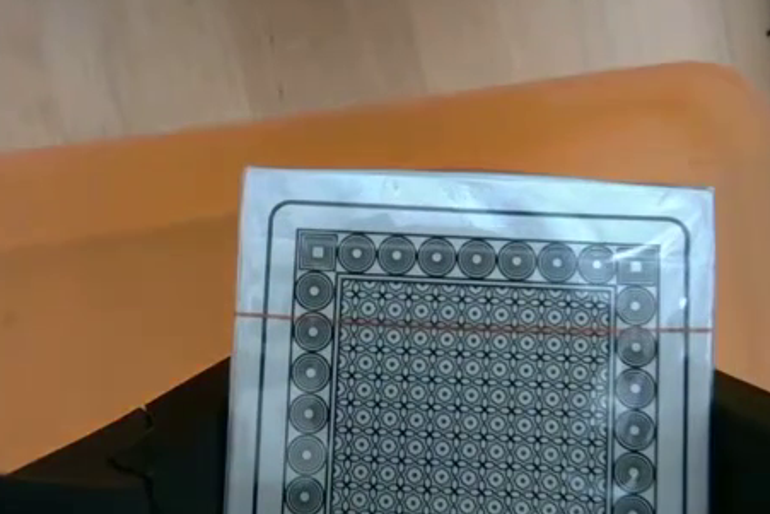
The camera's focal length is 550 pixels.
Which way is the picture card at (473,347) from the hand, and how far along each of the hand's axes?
0.1 cm to the right; 1.9 cm up; 3.0 cm back
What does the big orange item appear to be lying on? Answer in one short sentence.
The orange item appears to be lying on a pale wooden surface.
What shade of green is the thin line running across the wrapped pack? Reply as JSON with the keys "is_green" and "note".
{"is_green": false, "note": "The thin line across the pack is red, not green."}
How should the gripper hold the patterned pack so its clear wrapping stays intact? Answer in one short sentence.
Hold it gently by its two long sides, without squeezing hard or scraping the wrapping.
